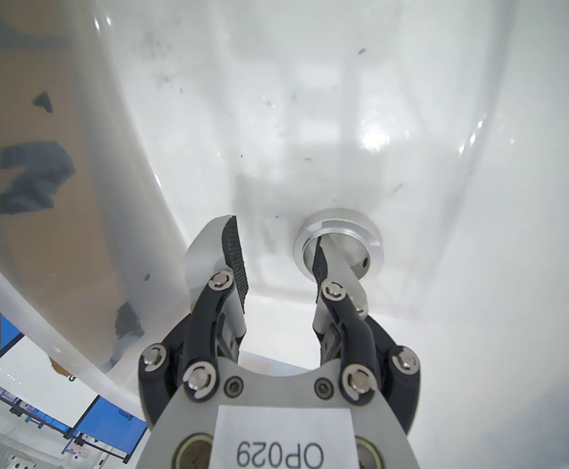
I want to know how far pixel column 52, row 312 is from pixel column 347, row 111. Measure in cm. 16.7 cm
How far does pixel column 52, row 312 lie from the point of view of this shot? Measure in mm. 95 mm
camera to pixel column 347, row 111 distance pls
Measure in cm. 9.1 cm
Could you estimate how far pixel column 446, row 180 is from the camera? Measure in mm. 94 mm
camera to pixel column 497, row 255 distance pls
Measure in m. 0.105 m
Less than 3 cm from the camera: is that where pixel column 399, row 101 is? No
